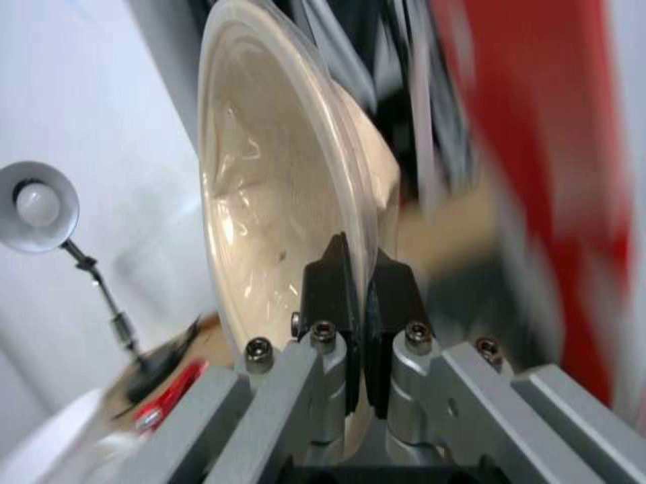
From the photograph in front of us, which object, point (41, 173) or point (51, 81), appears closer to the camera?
point (41, 173)

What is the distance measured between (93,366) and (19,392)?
12.78 inches

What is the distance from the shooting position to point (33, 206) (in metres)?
0.562

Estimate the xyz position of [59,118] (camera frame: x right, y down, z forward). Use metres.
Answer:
(-0.683, -0.243, 0.831)

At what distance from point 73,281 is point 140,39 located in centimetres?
57.0

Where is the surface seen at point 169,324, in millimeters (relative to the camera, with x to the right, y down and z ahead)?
(-435, 170, 913)

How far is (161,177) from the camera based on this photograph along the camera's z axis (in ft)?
2.687

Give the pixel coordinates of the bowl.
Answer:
(283, 181)

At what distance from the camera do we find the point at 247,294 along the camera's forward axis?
222 mm

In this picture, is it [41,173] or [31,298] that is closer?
[41,173]

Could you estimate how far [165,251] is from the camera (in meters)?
0.859

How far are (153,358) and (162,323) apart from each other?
0.078 meters

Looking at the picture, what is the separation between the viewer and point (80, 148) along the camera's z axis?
33.12 inches

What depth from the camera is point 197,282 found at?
0.818 meters

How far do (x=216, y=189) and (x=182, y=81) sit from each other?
677mm

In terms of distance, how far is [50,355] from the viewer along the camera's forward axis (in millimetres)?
1022

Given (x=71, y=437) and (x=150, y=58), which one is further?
(x=150, y=58)

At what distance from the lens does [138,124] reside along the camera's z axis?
2.620 feet
